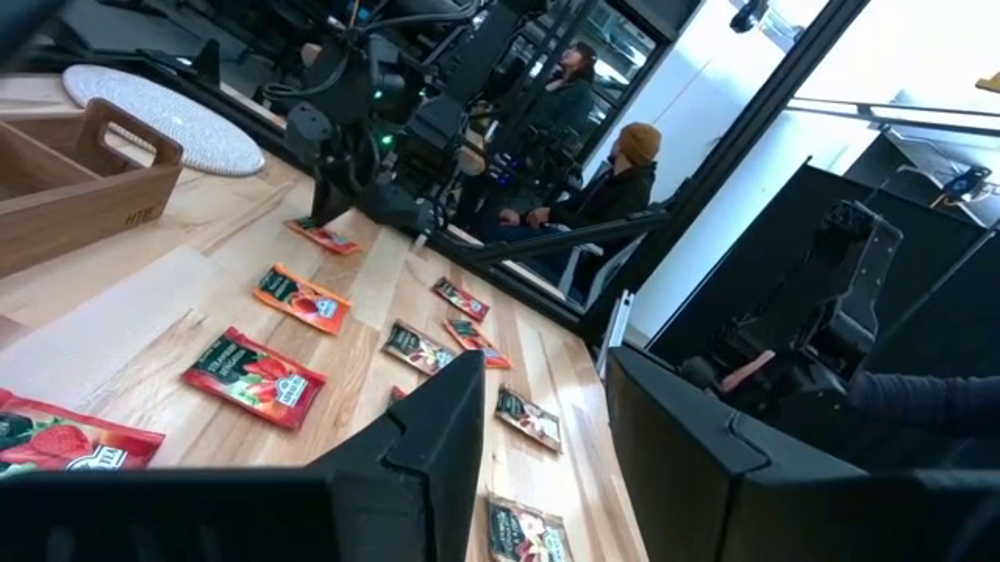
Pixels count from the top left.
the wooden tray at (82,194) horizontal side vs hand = left
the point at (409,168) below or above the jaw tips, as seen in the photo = above
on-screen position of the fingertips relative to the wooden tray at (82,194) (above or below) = below
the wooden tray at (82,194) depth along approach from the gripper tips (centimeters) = 20.8
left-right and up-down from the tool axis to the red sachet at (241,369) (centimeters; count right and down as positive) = [-18.1, 10.7]
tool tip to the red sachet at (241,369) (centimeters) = 28.5
